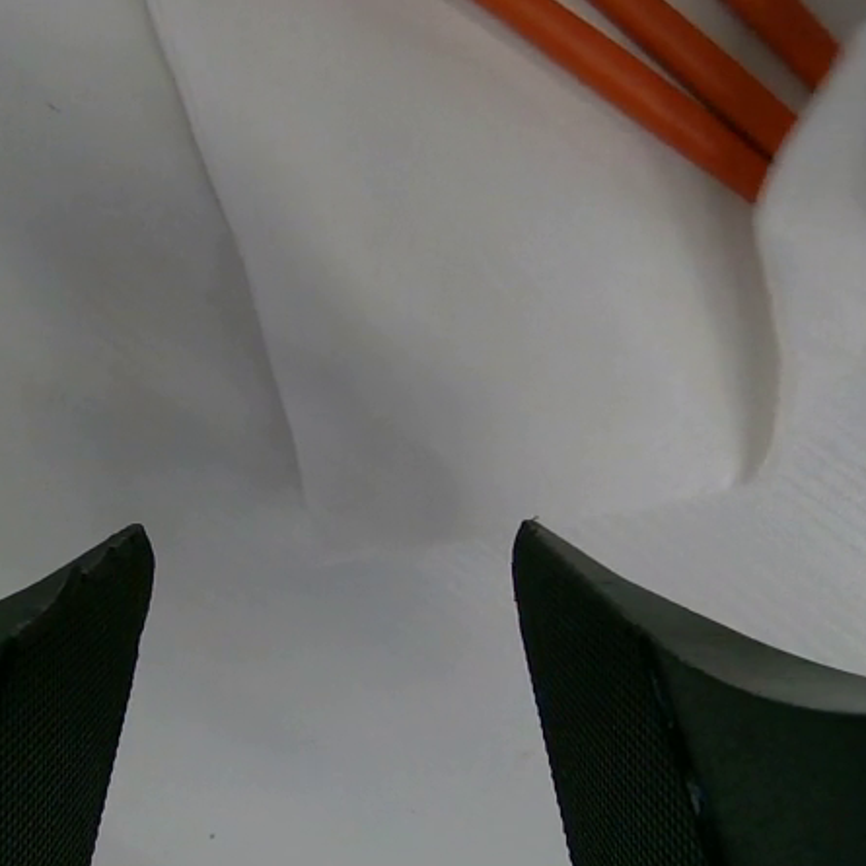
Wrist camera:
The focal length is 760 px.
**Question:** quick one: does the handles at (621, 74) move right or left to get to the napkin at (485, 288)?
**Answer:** left

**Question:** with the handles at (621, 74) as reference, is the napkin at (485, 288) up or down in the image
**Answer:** down

